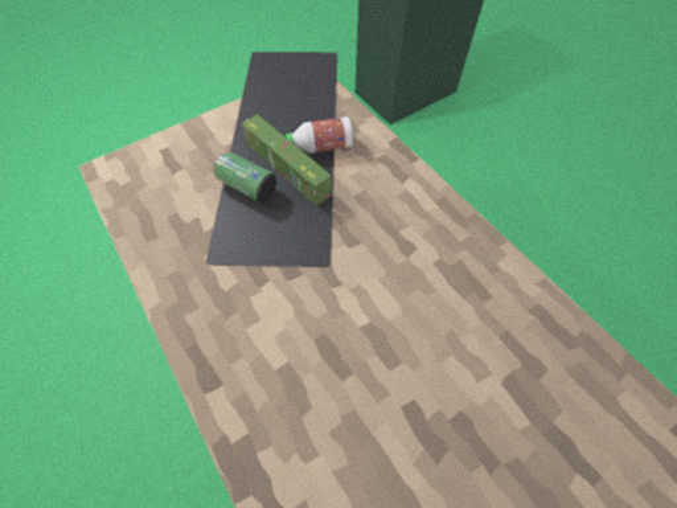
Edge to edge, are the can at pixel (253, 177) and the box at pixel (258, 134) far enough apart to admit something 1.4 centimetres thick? Yes.
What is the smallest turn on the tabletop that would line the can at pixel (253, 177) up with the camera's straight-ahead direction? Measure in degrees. 58
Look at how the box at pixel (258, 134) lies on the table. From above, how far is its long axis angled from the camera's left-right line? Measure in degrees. 47
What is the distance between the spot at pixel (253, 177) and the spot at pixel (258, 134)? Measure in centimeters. 12.4
